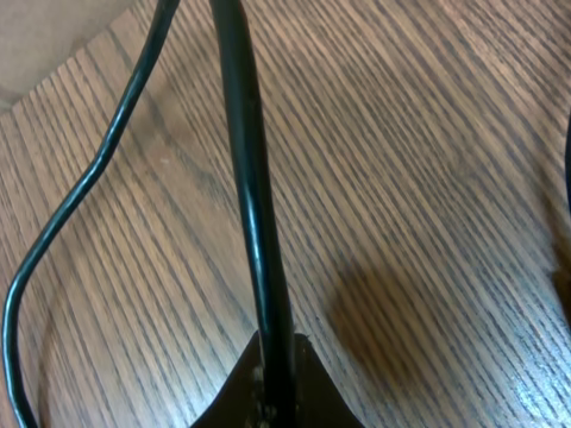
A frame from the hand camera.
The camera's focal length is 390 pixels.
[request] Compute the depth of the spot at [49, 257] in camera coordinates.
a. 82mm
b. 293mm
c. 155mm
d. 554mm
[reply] c.
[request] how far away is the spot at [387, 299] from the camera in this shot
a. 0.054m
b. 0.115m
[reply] b.
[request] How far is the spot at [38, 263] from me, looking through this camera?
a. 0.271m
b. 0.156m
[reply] b.
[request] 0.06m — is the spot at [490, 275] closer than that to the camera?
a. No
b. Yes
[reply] a.
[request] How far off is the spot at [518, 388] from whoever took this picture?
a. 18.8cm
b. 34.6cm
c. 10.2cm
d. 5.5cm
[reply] c.
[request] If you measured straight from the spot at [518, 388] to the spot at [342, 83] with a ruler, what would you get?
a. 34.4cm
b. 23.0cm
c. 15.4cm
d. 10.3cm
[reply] d.
